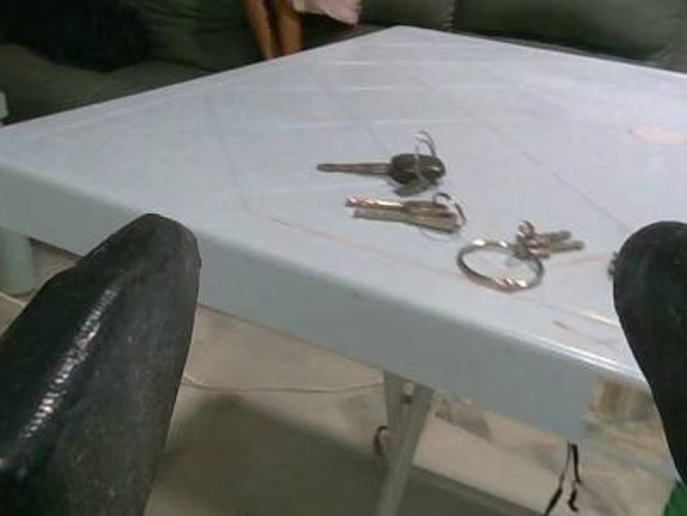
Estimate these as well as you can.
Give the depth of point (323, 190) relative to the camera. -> I'd estimate 40.6cm.
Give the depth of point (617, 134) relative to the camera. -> I'd estimate 59.4cm.
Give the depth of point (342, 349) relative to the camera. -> I'd estimate 32.2cm.
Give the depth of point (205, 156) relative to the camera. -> I'd estimate 43.5cm.
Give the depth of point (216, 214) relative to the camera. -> I'd estimate 35.8cm.
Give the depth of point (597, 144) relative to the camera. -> I'd estimate 55.8cm.
